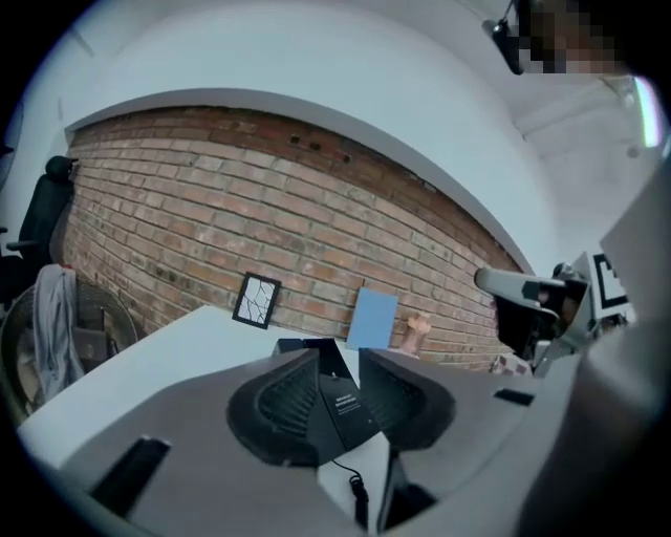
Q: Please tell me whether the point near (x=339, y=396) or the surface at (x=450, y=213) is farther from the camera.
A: surface at (x=450, y=213)
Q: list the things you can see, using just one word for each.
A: gripper, table, wall, chair, frame, cable
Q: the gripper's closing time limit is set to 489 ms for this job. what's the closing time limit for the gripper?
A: the gripper's closing time limit is 489 ms.
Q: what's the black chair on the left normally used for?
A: it's normally used for sitting on.
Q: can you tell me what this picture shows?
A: a fisheye view from a gripper shows its two dark fingers over a white table with a few items on it, in front of a curved-looking brick wall.
